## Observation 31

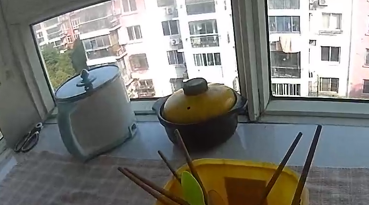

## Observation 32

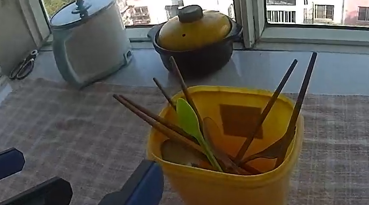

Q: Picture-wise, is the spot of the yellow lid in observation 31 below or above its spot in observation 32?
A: below
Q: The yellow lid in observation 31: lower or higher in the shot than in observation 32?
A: lower
